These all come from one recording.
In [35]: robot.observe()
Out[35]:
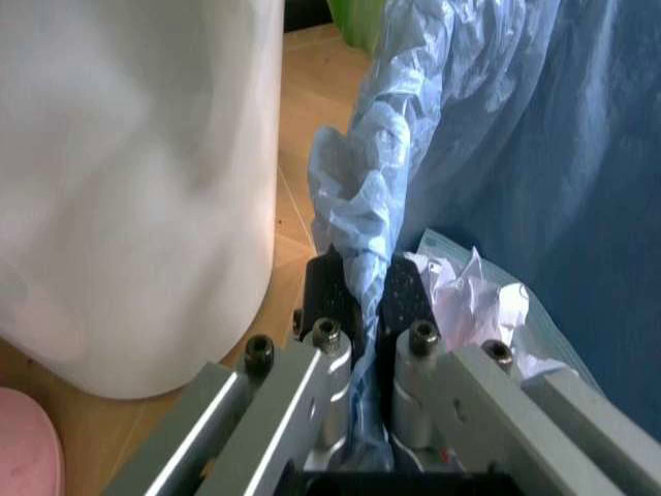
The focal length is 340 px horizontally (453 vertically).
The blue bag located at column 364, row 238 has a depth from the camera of 11.2 cm.
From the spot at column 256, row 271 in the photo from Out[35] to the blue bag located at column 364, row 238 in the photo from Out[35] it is 32.4 cm.
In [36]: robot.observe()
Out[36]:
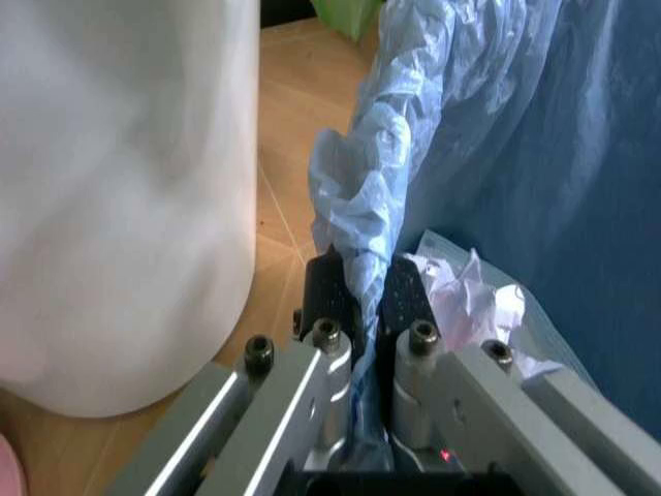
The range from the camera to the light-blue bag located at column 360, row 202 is 10.3 cm.
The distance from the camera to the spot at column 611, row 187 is 18.9 cm.
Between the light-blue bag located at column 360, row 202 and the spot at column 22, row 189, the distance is 17.9 cm.
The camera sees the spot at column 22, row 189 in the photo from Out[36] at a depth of 16.9 cm.
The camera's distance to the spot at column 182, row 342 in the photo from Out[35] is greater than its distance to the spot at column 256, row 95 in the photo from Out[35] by 10.2 cm.
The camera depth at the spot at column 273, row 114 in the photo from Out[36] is 65.6 cm.
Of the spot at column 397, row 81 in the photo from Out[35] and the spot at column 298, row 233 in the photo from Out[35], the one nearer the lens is the spot at column 397, row 81 in the photo from Out[35].
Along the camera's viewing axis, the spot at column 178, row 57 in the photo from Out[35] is 18.5 cm out.
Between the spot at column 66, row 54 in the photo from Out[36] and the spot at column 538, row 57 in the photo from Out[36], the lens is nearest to the spot at column 66, row 54 in the photo from Out[36].
